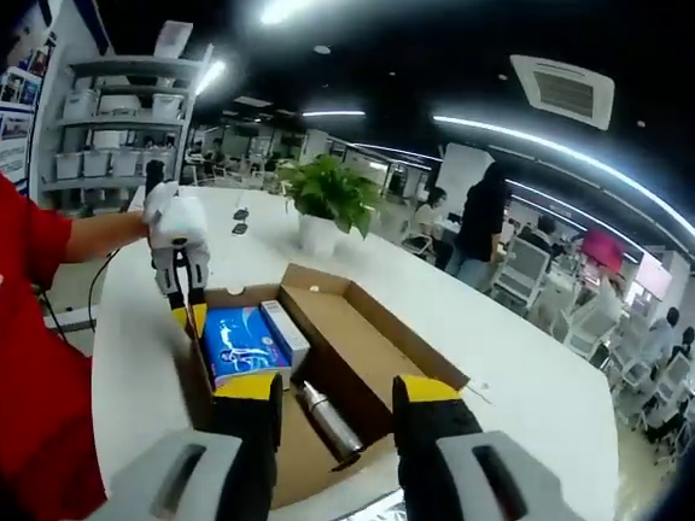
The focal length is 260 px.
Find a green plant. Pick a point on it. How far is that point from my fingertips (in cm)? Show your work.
Where the fingertips would meet: pixel (350, 367), depth ≈ 12.8 cm
Green plant: pixel (326, 189), depth ≈ 75.8 cm
Forward = object depth - fingertip depth = 75.8 - 12.8 = 63.0 cm
Right of the fingertips ≈ -1.9 cm
Down from the fingertips ≈ -28.1 cm
Distance = √(forward² + right² + down²) = √(63.0² + (-1.9)² + (-28.1)²) = 69.0 cm
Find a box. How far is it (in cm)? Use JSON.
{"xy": [363, 346], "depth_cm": 34.7}
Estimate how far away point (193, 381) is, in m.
0.289
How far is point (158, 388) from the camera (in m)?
0.253
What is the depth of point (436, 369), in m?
0.343
